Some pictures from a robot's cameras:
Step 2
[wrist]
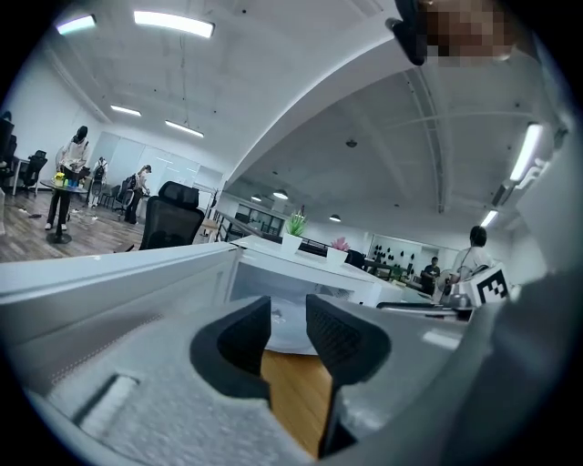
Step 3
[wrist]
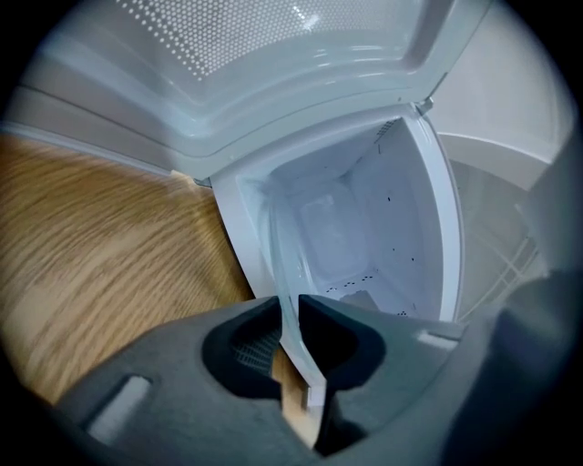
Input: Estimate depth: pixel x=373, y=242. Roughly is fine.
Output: 0.3 metres
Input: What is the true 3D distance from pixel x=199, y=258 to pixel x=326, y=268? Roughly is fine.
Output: 0.4 metres
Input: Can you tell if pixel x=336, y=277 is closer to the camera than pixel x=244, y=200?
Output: No
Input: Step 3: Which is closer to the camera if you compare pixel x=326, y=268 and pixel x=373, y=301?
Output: Pixel x=373, y=301
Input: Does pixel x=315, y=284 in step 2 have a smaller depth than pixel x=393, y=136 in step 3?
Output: No
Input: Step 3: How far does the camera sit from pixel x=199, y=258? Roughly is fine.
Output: 0.1 metres
